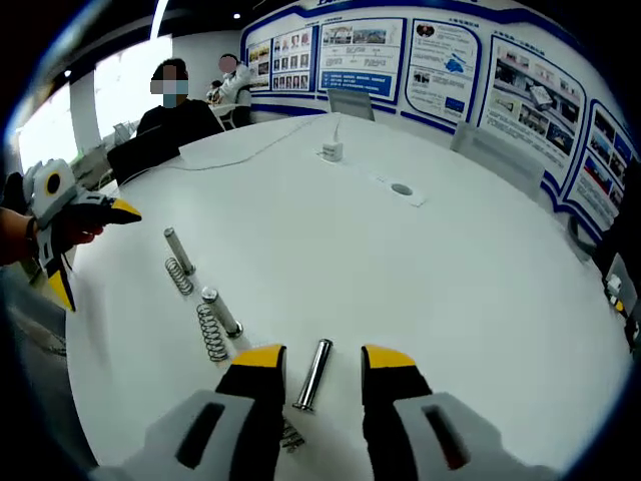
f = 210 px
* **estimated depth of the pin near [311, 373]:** 5.2 inches.
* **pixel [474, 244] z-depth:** 10.2 inches.
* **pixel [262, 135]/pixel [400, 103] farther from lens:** Pixel [400, 103].
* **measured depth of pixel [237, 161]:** 16.2 inches.
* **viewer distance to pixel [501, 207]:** 14.5 inches.
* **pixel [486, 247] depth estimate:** 10.1 inches.
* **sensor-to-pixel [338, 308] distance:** 7.1 inches.
